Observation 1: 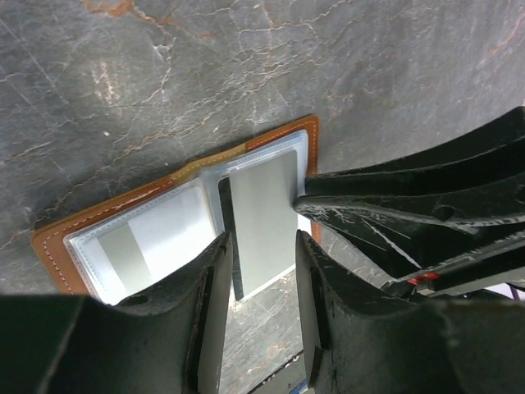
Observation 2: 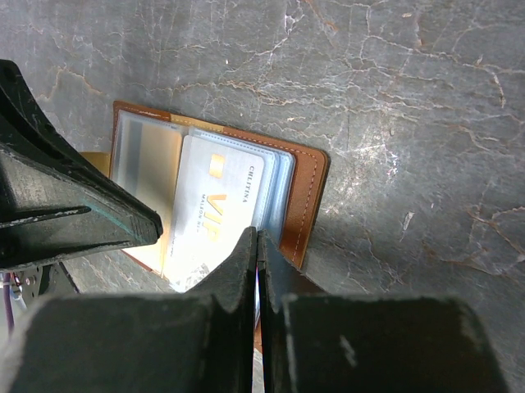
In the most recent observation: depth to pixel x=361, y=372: 30 mm.
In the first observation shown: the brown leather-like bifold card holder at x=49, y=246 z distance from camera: 122 mm.
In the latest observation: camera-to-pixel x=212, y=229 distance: 166 mm.
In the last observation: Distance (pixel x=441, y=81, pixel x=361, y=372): 110 mm.
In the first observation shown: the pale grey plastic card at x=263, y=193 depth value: 182 mm.
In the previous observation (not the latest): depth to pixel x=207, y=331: 83 mm.
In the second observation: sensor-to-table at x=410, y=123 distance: 115 mm.
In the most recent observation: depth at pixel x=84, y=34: 250 mm.
